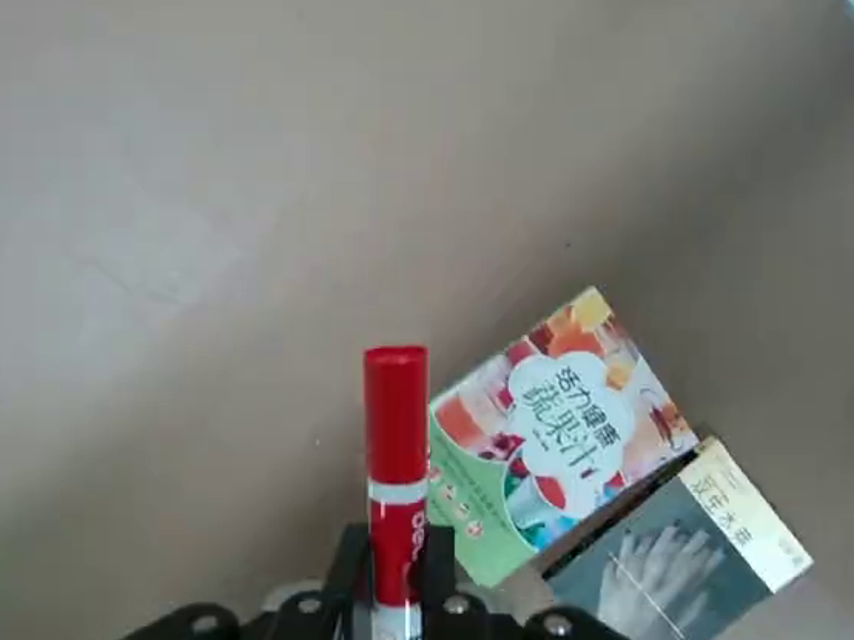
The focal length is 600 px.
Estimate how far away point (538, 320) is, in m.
0.529
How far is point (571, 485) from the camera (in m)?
0.542
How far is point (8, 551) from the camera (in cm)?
53.1
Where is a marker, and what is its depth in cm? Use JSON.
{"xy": [393, 369], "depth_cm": 13.5}
